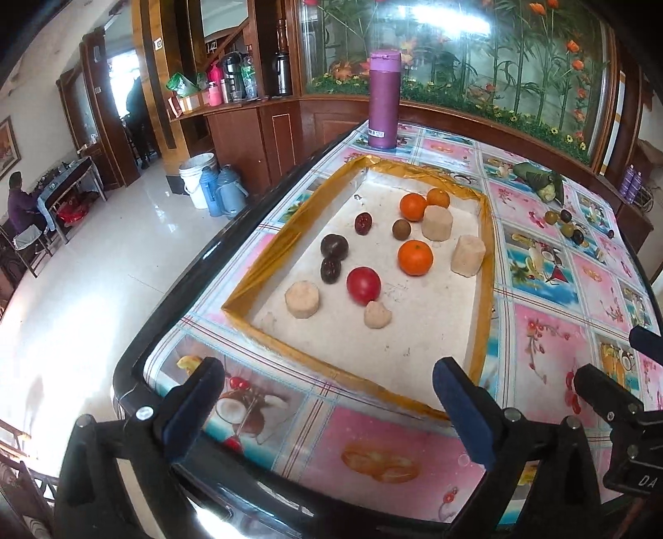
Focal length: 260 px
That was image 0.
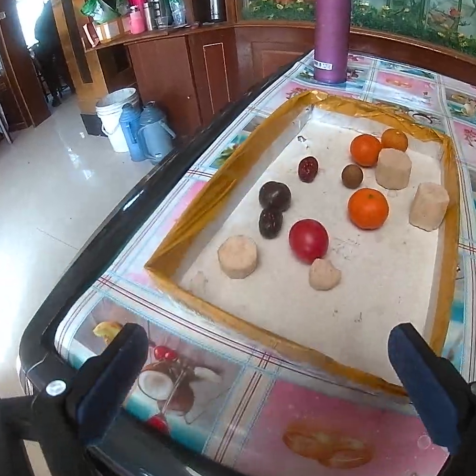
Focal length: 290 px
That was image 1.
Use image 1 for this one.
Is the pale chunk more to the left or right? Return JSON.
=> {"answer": "right"}
